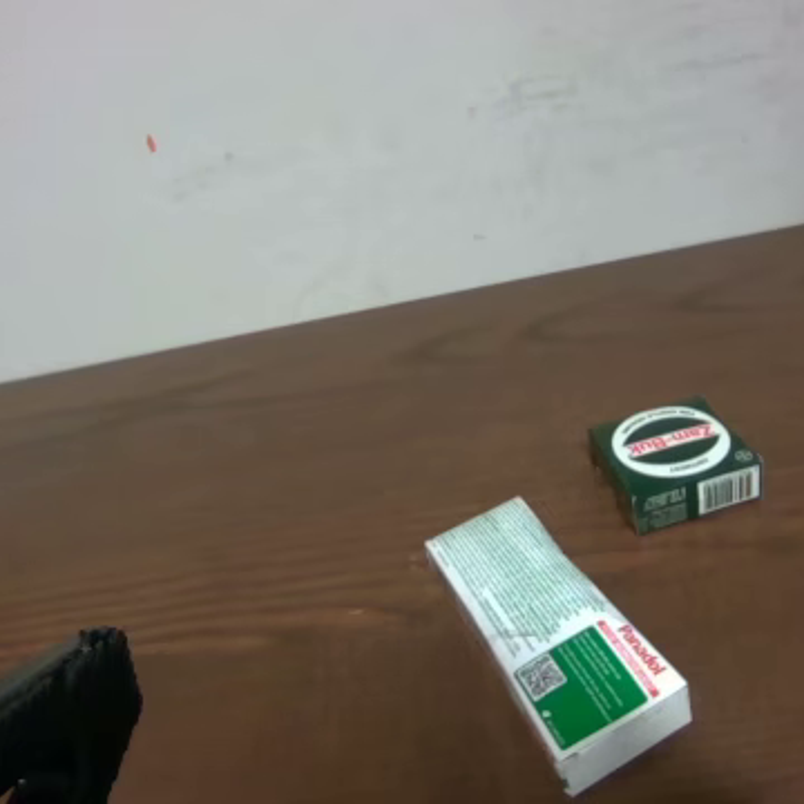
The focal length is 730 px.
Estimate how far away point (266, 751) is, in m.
0.279
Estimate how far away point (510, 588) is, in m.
0.285
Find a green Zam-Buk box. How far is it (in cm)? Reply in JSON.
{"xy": [682, 467], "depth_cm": 33.5}
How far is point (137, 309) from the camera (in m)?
0.613
